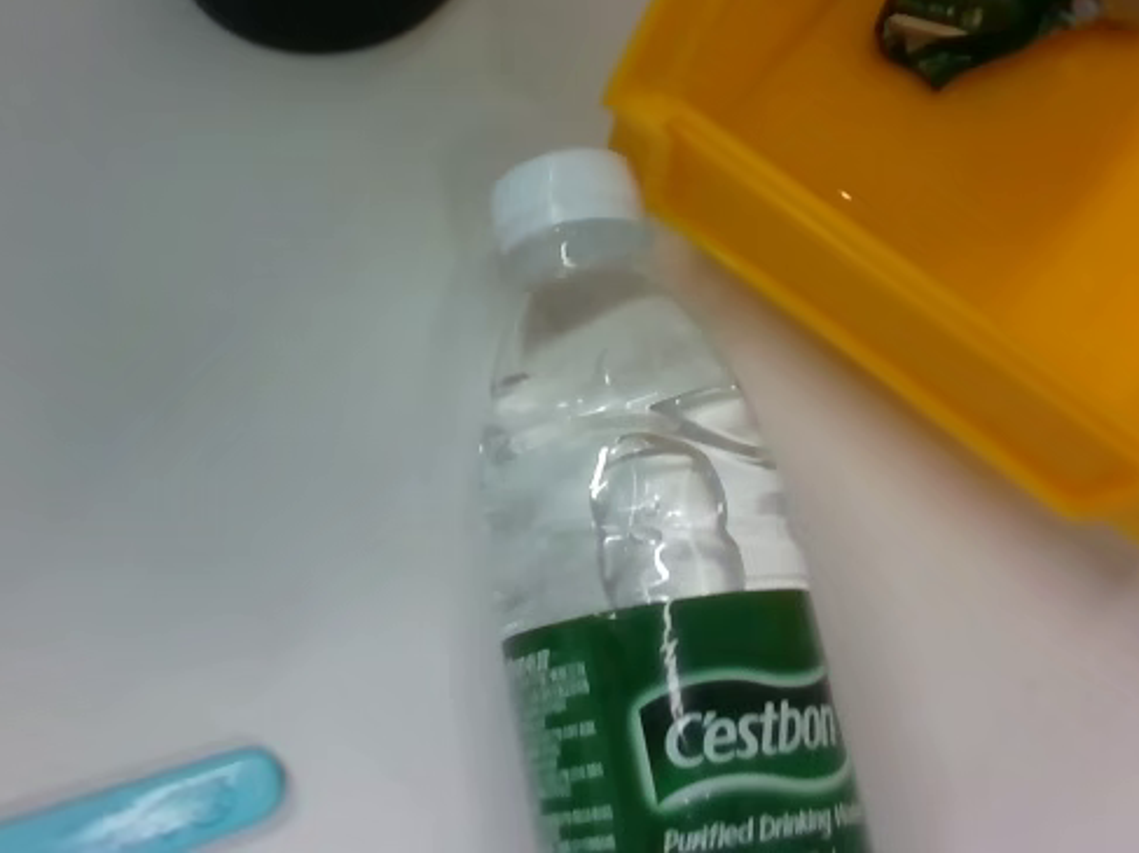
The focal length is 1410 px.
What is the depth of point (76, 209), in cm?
33.4
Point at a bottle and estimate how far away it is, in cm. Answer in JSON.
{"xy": [658, 573], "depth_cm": 25.6}
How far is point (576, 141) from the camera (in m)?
0.343
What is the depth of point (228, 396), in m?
0.318
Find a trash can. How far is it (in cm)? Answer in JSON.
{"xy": [964, 223], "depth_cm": 33.1}
